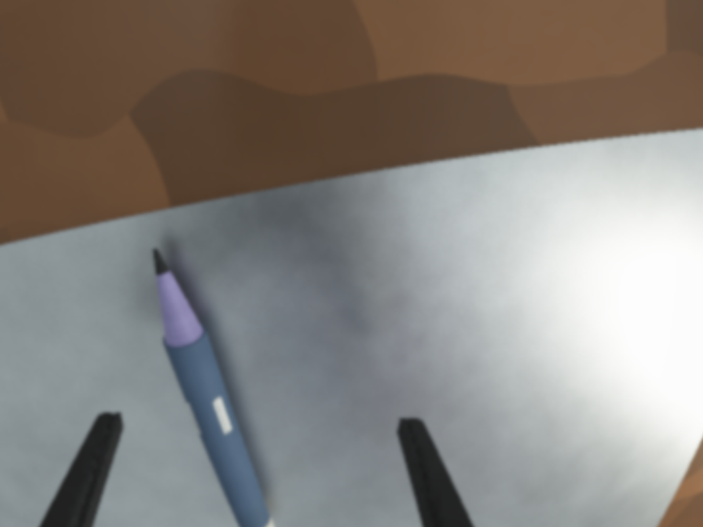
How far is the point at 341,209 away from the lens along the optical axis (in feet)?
0.432

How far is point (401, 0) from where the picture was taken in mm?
111

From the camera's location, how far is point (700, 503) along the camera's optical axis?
0.785 ft

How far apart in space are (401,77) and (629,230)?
3.46 inches

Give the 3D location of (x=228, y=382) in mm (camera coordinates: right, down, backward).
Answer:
(-37, 37, -151)

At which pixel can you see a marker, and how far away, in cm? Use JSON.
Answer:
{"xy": [211, 409], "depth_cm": 14.0}

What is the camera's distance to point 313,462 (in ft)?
0.561

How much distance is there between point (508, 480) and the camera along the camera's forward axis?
0.190 meters

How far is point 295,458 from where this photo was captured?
16.9 centimetres

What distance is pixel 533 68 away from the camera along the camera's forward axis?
0.122 meters

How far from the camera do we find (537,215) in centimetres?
14.0

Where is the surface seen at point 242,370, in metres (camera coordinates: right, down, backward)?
(-0.033, 0.033, -0.150)
